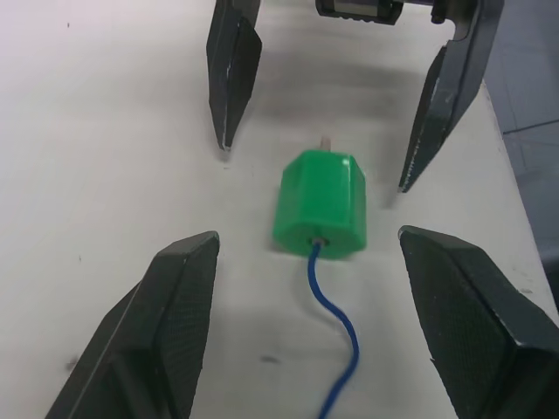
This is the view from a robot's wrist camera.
<question>What's the camera's distance to the point at [212, 190]?</question>
<answer>about 0.141 meters</answer>
<question>What distance is the point at [367, 245] from the camera at?</question>
<answer>about 0.130 meters</answer>
<question>What's the distance to the point at [193, 169] from the camera position?</question>
<answer>about 0.145 meters</answer>
<question>Answer this for the image: the point at [211, 43] closer to the camera than the point at [455, 90]?</question>
<answer>no</answer>
<question>How long would a straight line from the point at [448, 380] to the point at [211, 43] be?</question>
<answer>about 0.137 meters</answer>
<question>How far back from the lens is the point at [448, 380]?</question>
<answer>about 0.071 meters</answer>
<question>Between the point at [455, 90] and the point at [193, 169], what's the distance?</question>
<answer>about 0.103 meters</answer>
